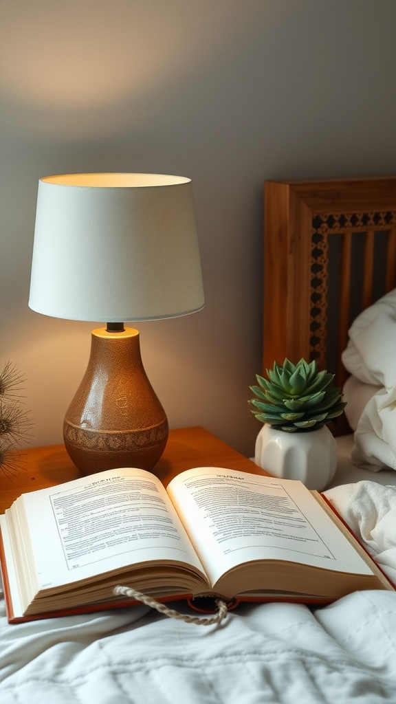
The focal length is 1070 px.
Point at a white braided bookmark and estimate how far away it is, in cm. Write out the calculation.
Location: (172, 611)
Edge pixels: (113, 591), (221, 619)
Size in the image = √((221 - 113)² + (619 - 591)²) = 112 px
True size ≈ 11.9 cm
Distance from the camera = focal length × true size / size in the image = 1070 × 11.9 / 112 = 113.7 cm
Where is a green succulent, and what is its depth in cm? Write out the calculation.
Location: (295, 397)
Edge pixels: (251, 399), (345, 403)
Size in the image = √((345 - 251)² + (403 - 399)²) = 94 px
True size ≈ 12.8 cm
Distance from the camera = focal length × true size / size in the image = 1070 × 12.8 / 94 = 145.7 cm
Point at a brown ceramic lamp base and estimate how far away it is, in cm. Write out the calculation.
Location: (115, 409)
Edge pixels: (111, 468), (117, 333)
Size in the image = √((117 - 111)² + (468 - 333)²) = 135 px
True size ≈ 17.8 cm
Distance from the camera = focal length × true size / size in the image = 1070 × 17.8 / 135 = 141.1 cm
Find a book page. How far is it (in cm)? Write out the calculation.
Location: (257, 522)
Edge pixels: (168, 494), (368, 567)
Size in the image = √((368 - 168)² + (567 - 494)²) = 213 px
True size ≈ 25.0 cm
Distance from the camera = focal length × true size / size in the image = 1070 × 25.0 / 213 = 125.6 cm
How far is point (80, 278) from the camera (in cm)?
131.2
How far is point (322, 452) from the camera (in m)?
1.458
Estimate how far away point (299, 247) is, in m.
1.591
